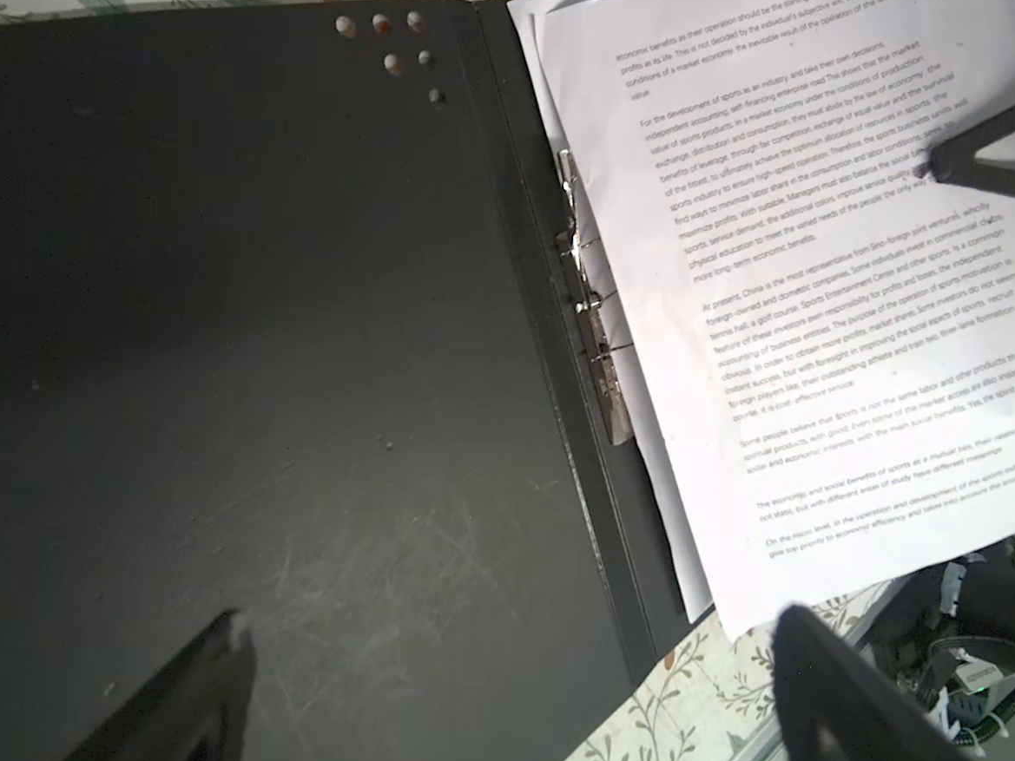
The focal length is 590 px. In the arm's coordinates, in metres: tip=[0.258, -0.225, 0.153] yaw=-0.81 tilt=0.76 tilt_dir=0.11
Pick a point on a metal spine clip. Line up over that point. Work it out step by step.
Metal spine clip: pixel (589, 305)
Spot straight below the gripper: (321, 501)
Offset right in the image ≈ 0.118 m
Offset up in the image ≈ 0.072 m
Image right, in the arm's axes = (cos(yaw), sin(yaw)) = (cos(-0.81), sin(-0.81)) = (0.689, -0.724)
Image up, in the arm's axes = (-sin(yaw), cos(yaw)) = (0.724, 0.689)
Move = offset right * image right + offset up * image up = 0.118 * (0.689, -0.724) + 0.072 * (0.724, 0.689) = (0.133, -0.036) m
Goal = tip + move = (0.258, -0.225) + (0.133, -0.036) = (0.391, -0.261) m
Distance to move = sqrt(0.133^2 + (-0.036)^2) = 0.138 m
Lined up before the move (within 0.02 m)? 0.138 >= 0.02, so no
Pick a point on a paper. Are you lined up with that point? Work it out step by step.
Paper: pixel (879, 323)
Spot straight below the gripper: (321, 501)
Offset right in the image ≈ 0.238 m
Offset up in the image ≈ 0.064 m
Image right, in the arm's axes = (cos(yaw), sin(yaw)) = (cos(-0.81), sin(-0.81)) = (0.689, -0.724)
Image up, in the arm's axes = (-sin(yaw), cos(yaw)) = (0.724, 0.689)
Move = offset right * image right + offset up * image up = 0.238 * (0.689, -0.724) + 0.064 * (0.724, 0.689) = (0.210, -0.128) m
Goal = tip + move = (0.258, -0.225) + (0.210, -0.128) = (0.468, -0.353) m
Distance to move = sqrt(0.210^2 + (-0.128)^2) = 0.246 m
Lined up (within 0.02 m)? 0.246 >= 0.02, so no
